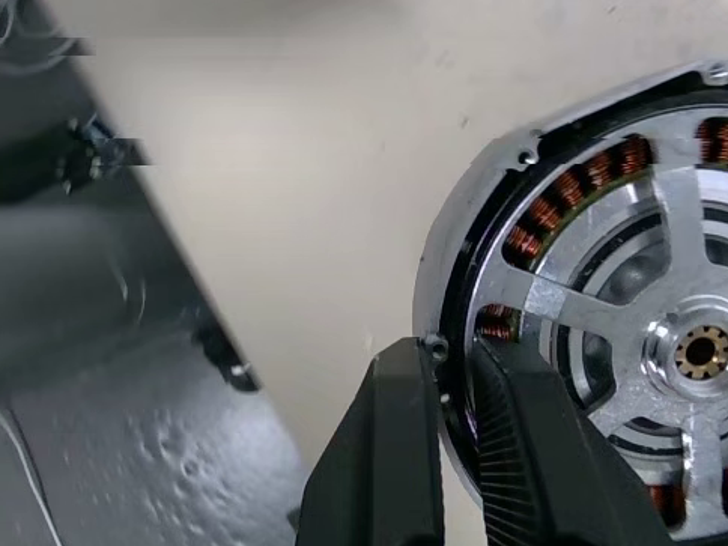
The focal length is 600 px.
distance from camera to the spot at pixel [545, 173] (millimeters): 91
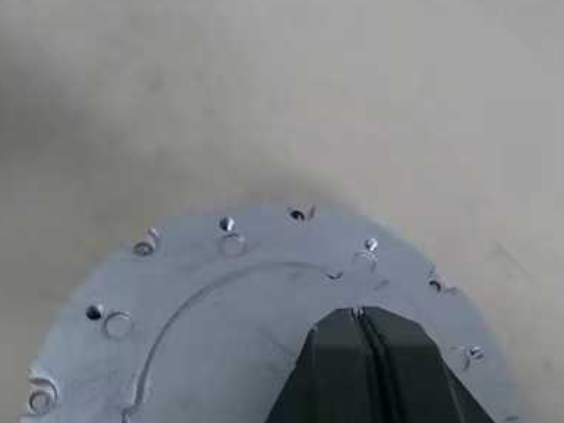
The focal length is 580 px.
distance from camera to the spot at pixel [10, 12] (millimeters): 168
